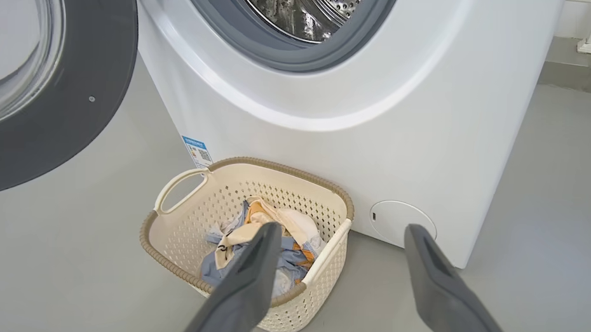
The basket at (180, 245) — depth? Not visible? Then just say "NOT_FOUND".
~0.496 metres
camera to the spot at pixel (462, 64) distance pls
~0.264 metres
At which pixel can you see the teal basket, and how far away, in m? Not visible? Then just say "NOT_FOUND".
NOT_FOUND
